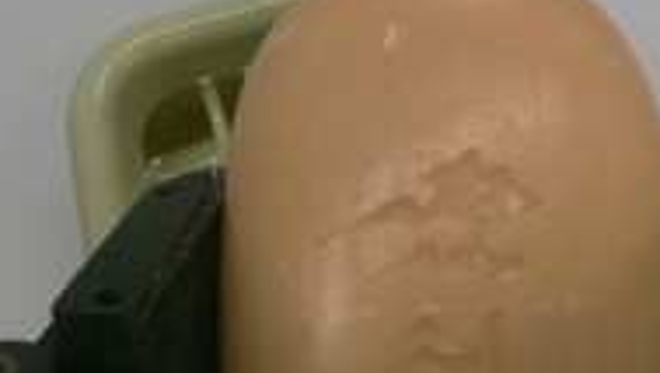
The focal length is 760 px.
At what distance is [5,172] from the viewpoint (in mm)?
173

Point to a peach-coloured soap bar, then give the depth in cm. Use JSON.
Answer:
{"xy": [466, 301], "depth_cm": 7.5}

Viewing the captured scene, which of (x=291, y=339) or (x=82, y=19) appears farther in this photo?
(x=82, y=19)

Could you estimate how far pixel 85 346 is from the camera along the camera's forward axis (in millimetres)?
68

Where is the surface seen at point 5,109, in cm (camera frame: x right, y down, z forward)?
(-7.5, -1.8, 17.8)

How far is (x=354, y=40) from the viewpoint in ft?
0.285

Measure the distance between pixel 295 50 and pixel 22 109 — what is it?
110mm

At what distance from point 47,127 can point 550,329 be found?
0.136 metres

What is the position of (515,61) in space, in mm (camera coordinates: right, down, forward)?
(21, -14, 83)

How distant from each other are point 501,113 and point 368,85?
0.049 ft

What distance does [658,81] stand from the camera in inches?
6.59

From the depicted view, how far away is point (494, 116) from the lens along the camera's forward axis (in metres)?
0.080

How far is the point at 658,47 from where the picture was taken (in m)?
0.170

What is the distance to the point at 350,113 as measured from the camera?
0.271 feet

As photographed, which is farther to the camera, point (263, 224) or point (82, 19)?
point (82, 19)

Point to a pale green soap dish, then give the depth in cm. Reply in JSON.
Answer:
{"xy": [151, 102], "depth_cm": 14.9}

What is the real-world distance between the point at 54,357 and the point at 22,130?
12.0 centimetres

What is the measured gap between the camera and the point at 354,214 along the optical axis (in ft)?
0.258
